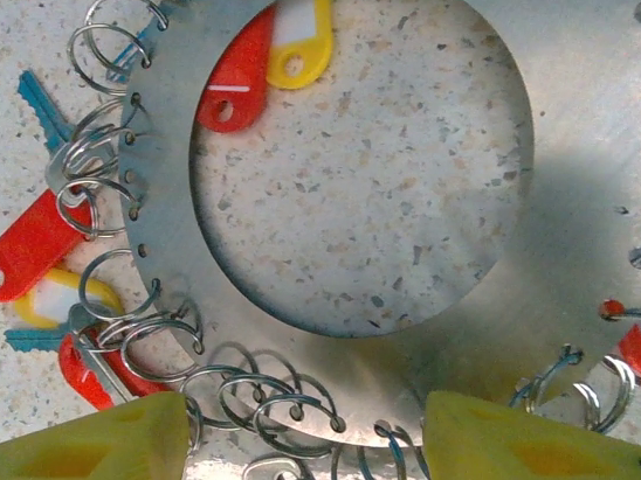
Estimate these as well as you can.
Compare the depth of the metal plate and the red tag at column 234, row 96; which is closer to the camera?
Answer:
metal plate
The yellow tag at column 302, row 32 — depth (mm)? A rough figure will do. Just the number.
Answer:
119
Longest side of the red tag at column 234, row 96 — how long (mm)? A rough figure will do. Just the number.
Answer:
35
